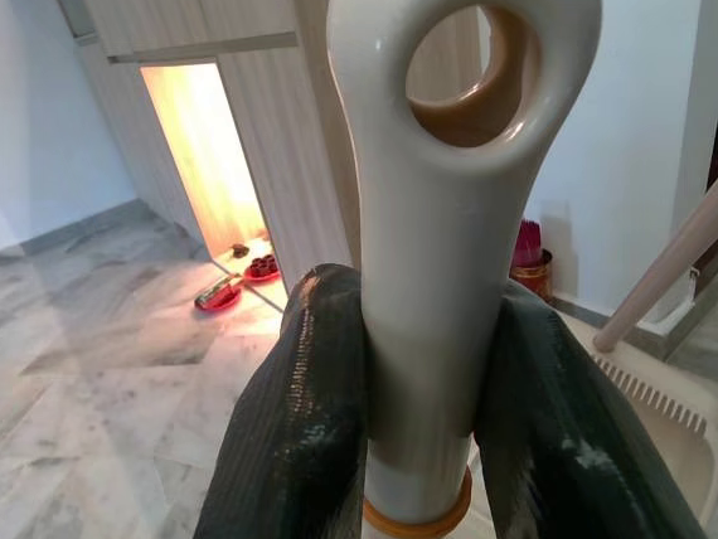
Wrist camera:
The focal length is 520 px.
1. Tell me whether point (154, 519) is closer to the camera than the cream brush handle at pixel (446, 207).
No
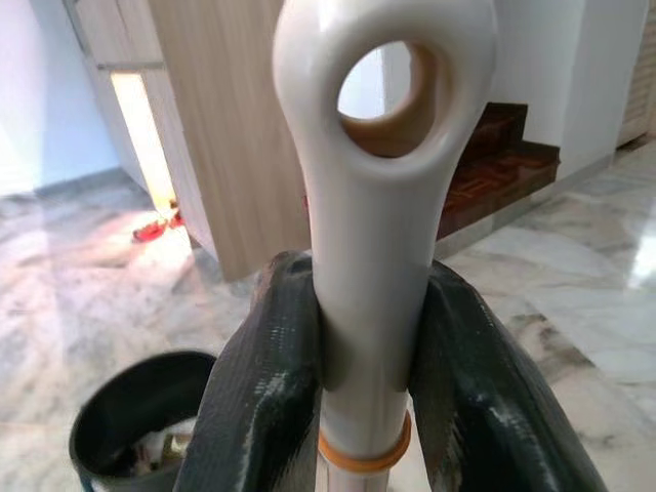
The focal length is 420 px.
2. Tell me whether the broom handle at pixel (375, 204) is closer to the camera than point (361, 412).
Yes
